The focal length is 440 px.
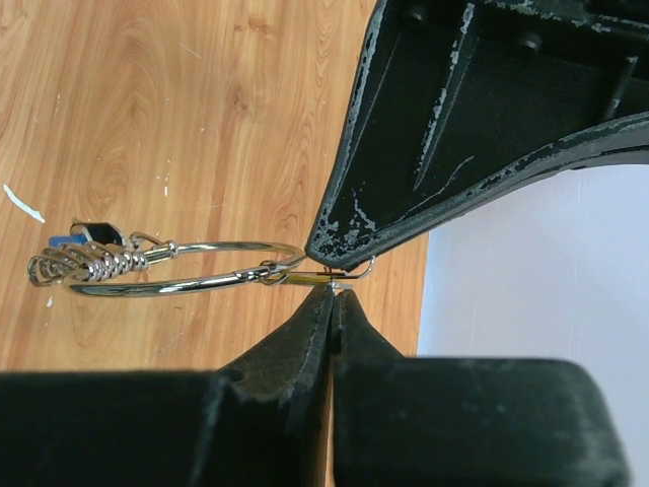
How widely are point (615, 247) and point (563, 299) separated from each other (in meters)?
0.104

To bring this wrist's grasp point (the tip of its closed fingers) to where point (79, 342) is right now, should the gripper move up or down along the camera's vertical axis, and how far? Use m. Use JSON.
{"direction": "down", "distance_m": 0.058}

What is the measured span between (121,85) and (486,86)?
1.103 ft

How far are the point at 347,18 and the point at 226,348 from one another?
0.444m

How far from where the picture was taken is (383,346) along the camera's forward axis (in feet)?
0.297

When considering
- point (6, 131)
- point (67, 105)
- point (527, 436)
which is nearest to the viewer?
point (527, 436)

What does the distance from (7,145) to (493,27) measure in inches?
12.82

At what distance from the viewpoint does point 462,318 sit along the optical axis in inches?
28.33

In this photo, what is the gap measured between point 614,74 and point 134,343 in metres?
0.380

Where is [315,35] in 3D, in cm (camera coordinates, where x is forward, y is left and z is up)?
(53.1, 1.0, 25.5)

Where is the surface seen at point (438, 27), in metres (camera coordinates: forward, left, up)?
(0.112, -0.030, 0.057)

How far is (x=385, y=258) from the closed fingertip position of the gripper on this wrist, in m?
0.518

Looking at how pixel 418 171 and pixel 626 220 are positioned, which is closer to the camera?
pixel 418 171

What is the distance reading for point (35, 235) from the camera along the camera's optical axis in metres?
0.319

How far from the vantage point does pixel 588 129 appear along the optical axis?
95 millimetres

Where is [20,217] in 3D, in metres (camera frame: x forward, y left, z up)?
(0.312, 0.210, 0.018)

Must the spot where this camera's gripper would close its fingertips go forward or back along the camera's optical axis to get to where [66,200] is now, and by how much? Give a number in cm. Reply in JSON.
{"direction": "forward", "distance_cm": 18.4}

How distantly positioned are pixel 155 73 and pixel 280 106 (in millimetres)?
146

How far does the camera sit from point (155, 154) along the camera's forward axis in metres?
0.384

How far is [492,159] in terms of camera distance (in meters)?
0.109

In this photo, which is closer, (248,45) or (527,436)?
(527,436)

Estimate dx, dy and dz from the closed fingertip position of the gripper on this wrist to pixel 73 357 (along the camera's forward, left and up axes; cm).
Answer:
(19.1, 19.3, -6.9)

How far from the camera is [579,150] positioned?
10.0cm

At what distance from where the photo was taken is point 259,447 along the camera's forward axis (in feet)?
0.168

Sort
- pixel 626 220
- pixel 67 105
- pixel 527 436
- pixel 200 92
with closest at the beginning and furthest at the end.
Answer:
pixel 527 436, pixel 67 105, pixel 200 92, pixel 626 220

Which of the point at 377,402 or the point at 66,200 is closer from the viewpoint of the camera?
the point at 377,402

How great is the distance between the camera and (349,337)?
0.096m
